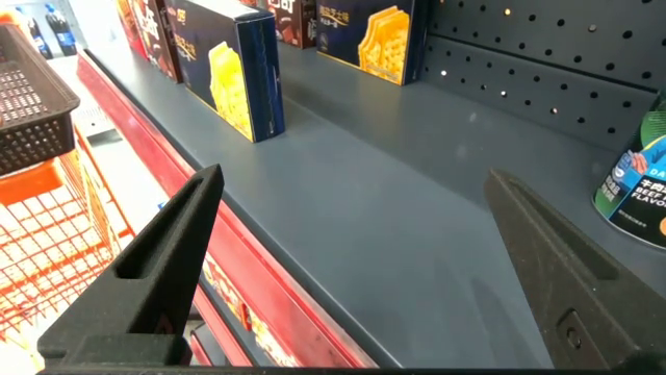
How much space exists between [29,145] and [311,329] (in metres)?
0.39

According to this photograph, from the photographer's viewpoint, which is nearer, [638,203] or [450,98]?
[638,203]

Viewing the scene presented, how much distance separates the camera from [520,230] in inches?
3.97

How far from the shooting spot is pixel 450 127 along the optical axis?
34.5 centimetres

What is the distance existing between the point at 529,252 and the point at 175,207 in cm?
10.2

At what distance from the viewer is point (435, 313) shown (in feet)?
0.62

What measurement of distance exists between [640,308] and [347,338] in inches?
5.20

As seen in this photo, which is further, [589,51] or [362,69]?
[362,69]

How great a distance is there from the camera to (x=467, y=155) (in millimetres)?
307

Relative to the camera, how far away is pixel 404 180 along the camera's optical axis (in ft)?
0.91

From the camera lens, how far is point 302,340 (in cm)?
19.9

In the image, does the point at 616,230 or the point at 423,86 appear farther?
the point at 423,86

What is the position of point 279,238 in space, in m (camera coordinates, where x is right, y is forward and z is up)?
(-0.036, 0.229, -0.034)

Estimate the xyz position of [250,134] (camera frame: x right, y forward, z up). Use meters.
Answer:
(-0.076, 0.311, 0.048)

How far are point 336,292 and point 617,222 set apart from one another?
208mm

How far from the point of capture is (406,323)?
184 millimetres

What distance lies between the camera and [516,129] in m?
0.34

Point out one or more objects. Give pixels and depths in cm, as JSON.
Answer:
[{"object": "green-and-blue can", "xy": [636, 182], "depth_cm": 23.2}, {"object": "grey shelf", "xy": [395, 240], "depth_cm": 23.0}]
